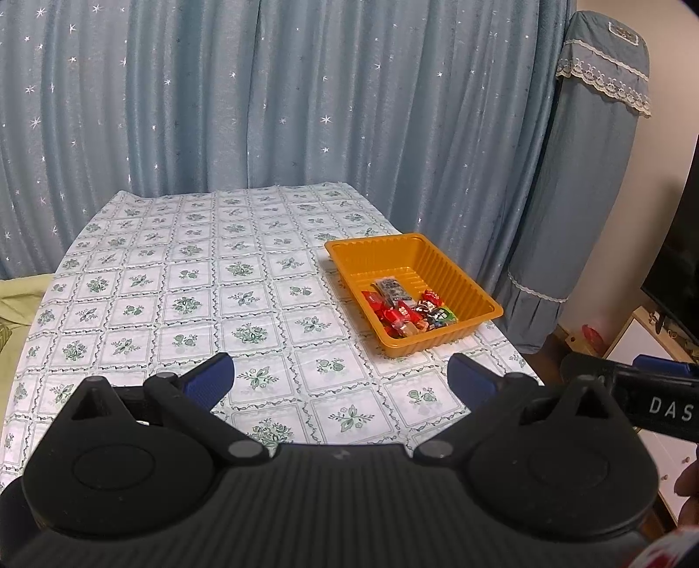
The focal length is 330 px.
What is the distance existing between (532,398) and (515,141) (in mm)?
1468

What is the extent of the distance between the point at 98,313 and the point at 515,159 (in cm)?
157.2

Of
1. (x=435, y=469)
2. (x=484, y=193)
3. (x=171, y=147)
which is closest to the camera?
(x=435, y=469)

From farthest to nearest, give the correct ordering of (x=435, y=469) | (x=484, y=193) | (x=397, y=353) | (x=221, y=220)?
(x=484, y=193), (x=221, y=220), (x=397, y=353), (x=435, y=469)

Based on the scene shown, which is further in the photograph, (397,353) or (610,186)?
(610,186)

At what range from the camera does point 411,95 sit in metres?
1.024

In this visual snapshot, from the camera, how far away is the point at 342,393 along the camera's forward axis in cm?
40.6

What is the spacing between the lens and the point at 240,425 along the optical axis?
34.9cm

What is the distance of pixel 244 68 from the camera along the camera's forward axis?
2.512 feet

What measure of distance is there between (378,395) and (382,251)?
31.1 cm

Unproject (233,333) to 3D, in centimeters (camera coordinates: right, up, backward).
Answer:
(-16.2, -8.6, -47.5)

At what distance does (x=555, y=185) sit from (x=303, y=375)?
4.084ft

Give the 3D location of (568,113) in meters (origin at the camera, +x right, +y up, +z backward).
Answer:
(0.905, 0.650, -0.947)

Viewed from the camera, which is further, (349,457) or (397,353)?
(397,353)

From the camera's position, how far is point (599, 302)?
51.25 inches

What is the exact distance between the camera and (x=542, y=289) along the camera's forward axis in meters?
1.318

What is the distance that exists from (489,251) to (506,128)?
0.625m

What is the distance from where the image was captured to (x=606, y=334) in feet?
4.216

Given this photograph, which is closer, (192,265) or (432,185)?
(192,265)

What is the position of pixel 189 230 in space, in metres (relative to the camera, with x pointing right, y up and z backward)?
(-0.357, 0.108, -0.713)

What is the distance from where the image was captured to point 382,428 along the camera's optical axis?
365 millimetres

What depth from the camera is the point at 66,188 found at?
0.753 meters

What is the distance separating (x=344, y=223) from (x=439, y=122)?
577 mm
